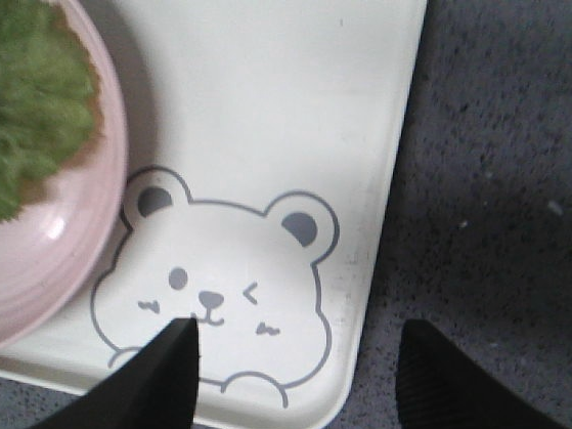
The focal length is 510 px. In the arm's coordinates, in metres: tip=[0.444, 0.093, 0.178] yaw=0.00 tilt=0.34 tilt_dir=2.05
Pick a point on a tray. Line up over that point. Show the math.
Tray: at (264, 104)
Going straight down, the gripper lands at: (336, 280)
Offset right in the image ≈ -0.034 m
Offset up in the image ≈ 0.078 m
Image right, in the arm's axes = (cos(yaw), sin(yaw)) = (cos(0.00), sin(0.00)) = (1.000, 0.000)
Image up, in the arm's axes = (-sin(yaw), cos(yaw)) = (0.000, 1.000)
Move = offset right × image right + offset up × image up = -0.034 × (1.000, 0.000) + 0.078 × (0.000, 1.000) = (-0.034, 0.078) m
New position = tip + move = (0.444, 0.093) + (-0.034, 0.078) = (0.410, 0.171) m
Length of the move = √((-0.034)² + 0.078²) = 0.085 m
Lined up before the move (within 0.02 m)? 0.085 ≥ 0.02, so no
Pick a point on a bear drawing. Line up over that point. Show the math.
Bear drawing: at (227, 265)
Going straight down, the gripper lands at: (336, 280)
Offset right in the image ≈ -0.050 m
Offset up in the image ≈ 0.005 m
Image right, in the arm's axes = (cos(yaw), sin(yaw)) = (cos(0.00), sin(0.00)) = (1.000, 0.000)
Image up, in the arm's axes = (-sin(yaw), cos(yaw)) = (0.000, 1.000)
Move = offset right × image right + offset up × image up = -0.050 × (1.000, 0.000) + 0.005 × (0.000, 1.000) = (-0.050, 0.005) m
New position = tip + move = (0.444, 0.093) + (-0.050, 0.005) = (0.394, 0.098) m
Length of the move = √((-0.050)² + 0.005²) = 0.050 m
Lined up before the move (within 0.02 m)? 0.050 ≥ 0.02, so no
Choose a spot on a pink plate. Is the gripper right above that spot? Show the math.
Pink plate: at (34, 260)
Going straight down, the gripper lands at: (336, 280)
Offset right in the image ≈ -0.147 m
Offset up in the image ≈ 0.004 m
Image right, in the arm's axes = (cos(yaw), sin(yaw)) = (cos(0.00), sin(0.00)) = (1.000, 0.000)
Image up, in the arm's axes = (-sin(yaw), cos(yaw)) = (0.000, 1.000)
Move = offset right × image right + offset up × image up = -0.147 × (1.000, 0.000) + 0.004 × (0.000, 1.000) = (-0.147, 0.004) m
New position = tip + move = (0.444, 0.093) + (-0.147, 0.004) = (0.297, 0.097) m
Length of the move = √((-0.147)² + 0.004²) = 0.147 m
Lined up (within 0.02 m)? 0.147 ≥ 0.02, so no
